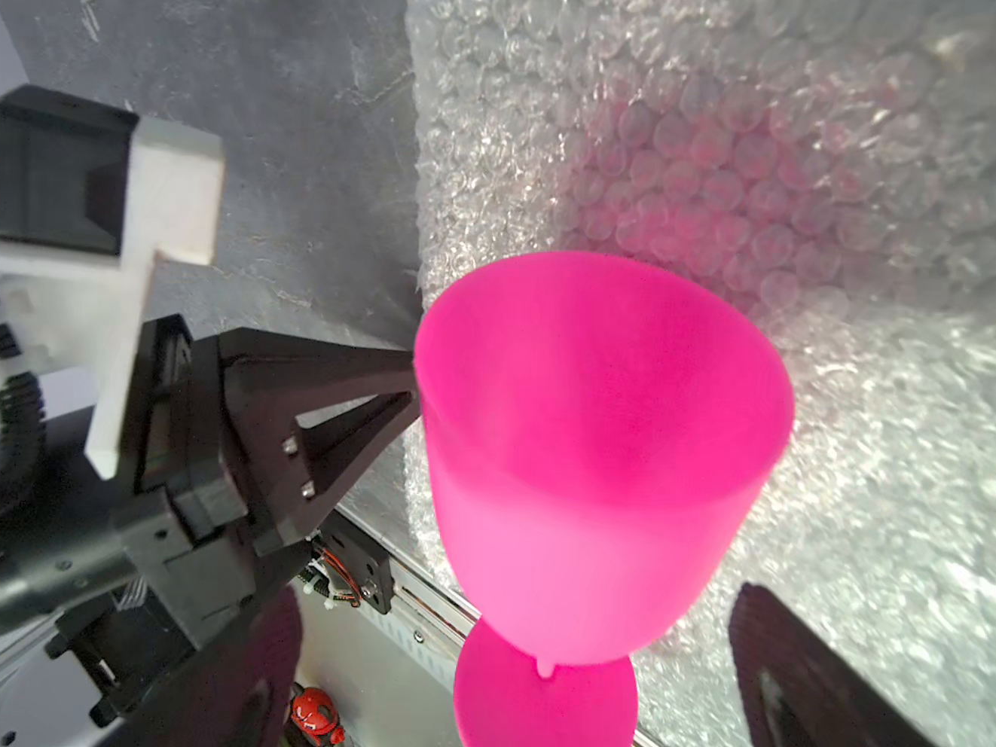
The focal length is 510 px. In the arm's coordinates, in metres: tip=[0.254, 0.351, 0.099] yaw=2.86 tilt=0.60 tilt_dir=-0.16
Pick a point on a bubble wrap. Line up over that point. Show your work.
Bubble wrap: at (881, 106)
Where the gripper would land: (672, 380)
Offset right in the image ≈ 0.031 m
Offset up in the image ≈ 0.077 m
Image right, in the arm's axes = (cos(yaw), sin(yaw)) = (cos(2.86), sin(2.86)) = (-0.961, 0.278)
Image up, in the arm's axes = (-sin(yaw), cos(yaw)) = (-0.278, -0.961)
Move = offset right * image right + offset up * image up = 0.031 * (-0.961, 0.278) + 0.077 * (-0.278, -0.961) = (-0.051, -0.065) m
Goal = tip + move = (0.254, 0.351) + (-0.051, -0.065) = (0.203, 0.286) m
Length of the move = sqrt((-0.051)^2 + (-0.065)^2) = 0.083 m
Lined up before the move (within 0.02 m)? 0.083 >= 0.02, so no
